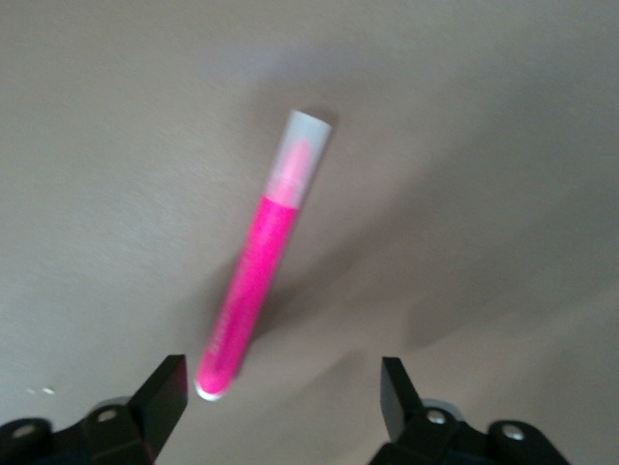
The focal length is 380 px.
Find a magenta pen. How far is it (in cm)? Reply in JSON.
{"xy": [306, 135], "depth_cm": 14.2}
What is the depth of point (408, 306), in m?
0.161
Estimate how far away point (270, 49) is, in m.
0.137
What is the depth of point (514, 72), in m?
0.138
